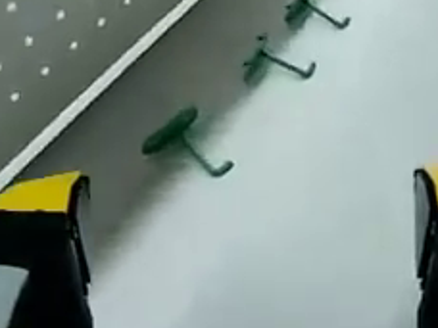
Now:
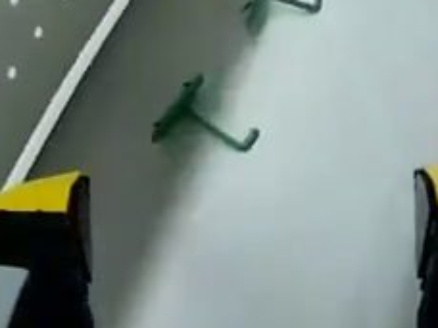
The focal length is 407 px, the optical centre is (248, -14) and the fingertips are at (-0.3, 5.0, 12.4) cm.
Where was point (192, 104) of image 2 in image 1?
[184, 131]
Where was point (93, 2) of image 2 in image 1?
[98, 57]
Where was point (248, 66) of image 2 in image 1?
[238, 112]
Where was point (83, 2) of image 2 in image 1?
[89, 55]
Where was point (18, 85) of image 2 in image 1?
[19, 108]
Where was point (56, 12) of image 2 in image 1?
[64, 58]
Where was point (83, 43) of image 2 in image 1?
[83, 88]
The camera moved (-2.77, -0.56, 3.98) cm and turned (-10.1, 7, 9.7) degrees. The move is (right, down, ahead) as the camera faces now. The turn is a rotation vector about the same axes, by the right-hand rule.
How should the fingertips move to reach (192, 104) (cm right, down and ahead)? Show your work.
Match in image 1: (184, 131)
Lens distortion: small
With the camera's turn undone = (184, 131) rotated by (10.1, -7, -9.7) degrees = (155, 69)
Shift in x = 155 - 192 = -37 px
Pixels from centre = 155 - 248 = -93 px
Depth = (focal length * move right - pixels from centre * move ahead) / shift = (407 * (-2.77) - (-93) * 3.98) / (-37) = (-1127.39 - (-370.14)) / (-37) = -757.25 / (-37) = 20.5 cm
Right of the camera: about -2.9 cm
Down from the camera: about 6.1 cm
From the fingertips = (right, down, depth) - fingertips = (-2.9, 6.1, 20.5) - (-0.3, 5.0, 12.4) = (-2.6, 1.1, 8.1) cm
If I closed now, would that point be between the fingertips? no
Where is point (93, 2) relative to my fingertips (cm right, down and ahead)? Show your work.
Match in image 1: (98, 57)
Lens distortion: too large to triangulate
Estimated depth: about 22.9 cm
Right of the camera: about -9.2 cm
Down from the camera: about 1.0 cm
From the fingertips = (right, down, depth) - fingertips = (-9.2, 1.0, 22.9) - (-0.3, 5.0, 12.4) = (-8.9, -4.0, 10.5) cm
If I closed now, would that point be between the fingertips? no
